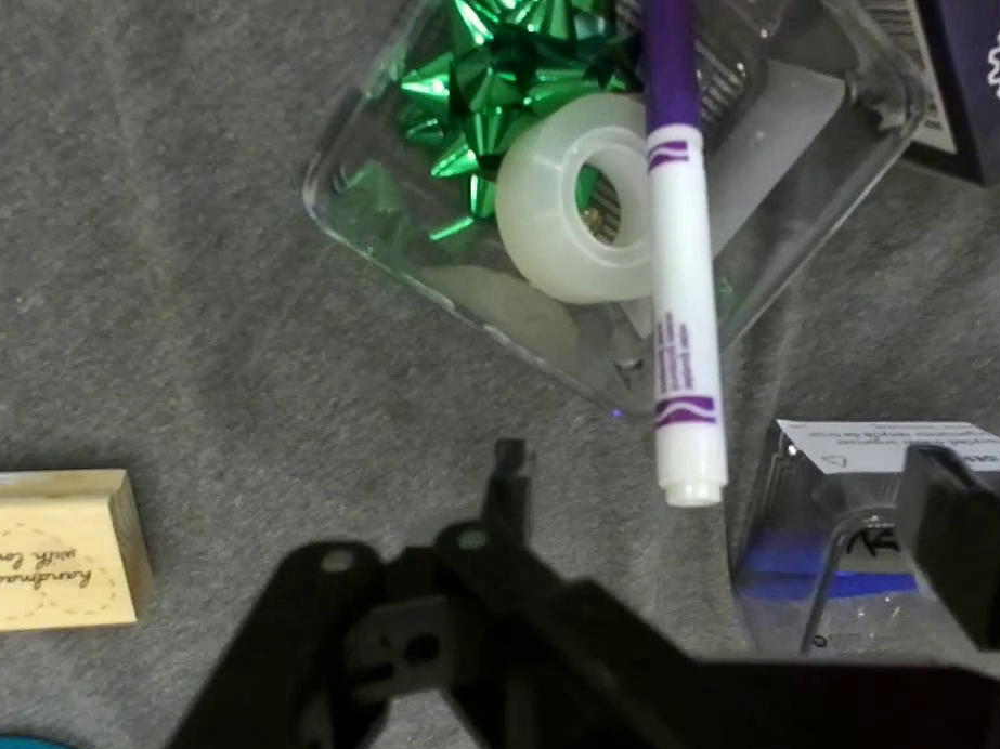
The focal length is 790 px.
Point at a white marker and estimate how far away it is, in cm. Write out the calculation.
Pixel: (683, 291)
Endpoints: (652, 254), (713, 252)
Size in the image = sqrt((713 - 652)^2 + (254 - 252)^2) = 61 px
Actual size: about 1.5 cm
Depth = focal length * actual size / size in the image = 790 * 1.5 / 61 = 19.4 cm
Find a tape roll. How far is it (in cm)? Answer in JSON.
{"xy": [537, 222], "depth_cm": 20.8}
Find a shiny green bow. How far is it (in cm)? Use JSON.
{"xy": [483, 104], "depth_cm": 20.9}
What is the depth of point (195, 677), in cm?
31.1
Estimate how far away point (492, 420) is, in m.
0.28
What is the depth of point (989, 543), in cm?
13.1
